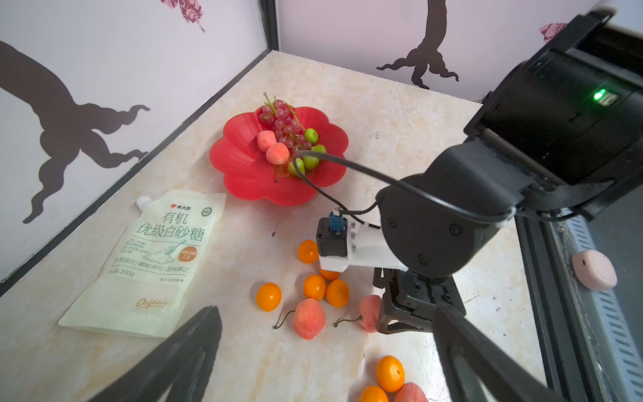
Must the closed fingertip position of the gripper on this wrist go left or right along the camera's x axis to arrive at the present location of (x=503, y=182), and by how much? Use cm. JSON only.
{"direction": "right", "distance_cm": 8.8}

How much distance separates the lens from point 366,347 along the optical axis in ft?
0.960

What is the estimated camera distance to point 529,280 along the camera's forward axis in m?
0.360

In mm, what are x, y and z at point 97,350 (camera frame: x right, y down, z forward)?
(-274, 180, 270)

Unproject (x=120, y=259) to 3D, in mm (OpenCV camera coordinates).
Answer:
(-286, 90, 314)

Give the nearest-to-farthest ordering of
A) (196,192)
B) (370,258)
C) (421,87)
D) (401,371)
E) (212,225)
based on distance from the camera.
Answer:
(370,258), (401,371), (212,225), (196,192), (421,87)

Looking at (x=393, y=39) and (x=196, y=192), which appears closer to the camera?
(x=196, y=192)

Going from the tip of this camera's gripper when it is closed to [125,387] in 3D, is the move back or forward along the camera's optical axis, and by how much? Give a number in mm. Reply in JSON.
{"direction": "back", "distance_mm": 36}

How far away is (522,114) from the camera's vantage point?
0.146 meters

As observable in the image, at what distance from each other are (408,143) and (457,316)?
19.47 inches

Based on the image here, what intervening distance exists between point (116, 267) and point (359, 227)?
336 millimetres

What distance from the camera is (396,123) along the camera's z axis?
22.36 inches

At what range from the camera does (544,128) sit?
13.8cm

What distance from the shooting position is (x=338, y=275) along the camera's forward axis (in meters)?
0.324

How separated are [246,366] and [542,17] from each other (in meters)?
0.904

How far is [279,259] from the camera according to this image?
0.350 metres

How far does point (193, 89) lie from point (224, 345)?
0.536 metres

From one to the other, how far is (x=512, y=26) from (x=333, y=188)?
62.1 cm

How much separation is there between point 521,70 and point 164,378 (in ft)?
0.758

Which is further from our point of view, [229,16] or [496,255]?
[229,16]

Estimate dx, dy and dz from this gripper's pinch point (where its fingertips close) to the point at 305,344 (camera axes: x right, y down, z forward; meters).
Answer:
(-0.024, 0.135, 0.195)

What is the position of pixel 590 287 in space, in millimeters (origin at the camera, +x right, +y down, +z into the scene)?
(413, 141, 348)

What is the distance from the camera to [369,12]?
65.1 centimetres

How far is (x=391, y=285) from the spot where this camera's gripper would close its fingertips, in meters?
0.150

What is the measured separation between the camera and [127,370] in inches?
10.33

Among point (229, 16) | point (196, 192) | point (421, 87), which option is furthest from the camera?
point (421, 87)

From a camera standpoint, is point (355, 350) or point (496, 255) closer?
point (355, 350)
